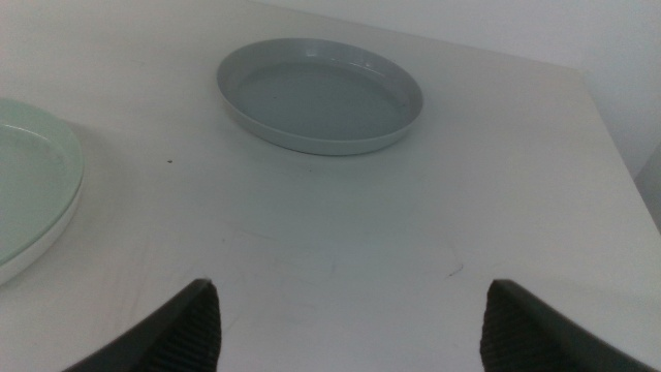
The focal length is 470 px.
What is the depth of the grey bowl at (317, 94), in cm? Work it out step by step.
True size ≈ 17.8 cm
Opposite edges: (218, 82), (419, 111)
Size in the image = √((419 − 218)² + (111 − 82)²) = 203 px
Distance from the camera = focal length × true size ÷ size in the image = 470 × 17.8 ÷ 203 = 41.2 cm
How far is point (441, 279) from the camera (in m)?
0.28
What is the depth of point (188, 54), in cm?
47.2
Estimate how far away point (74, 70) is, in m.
0.42
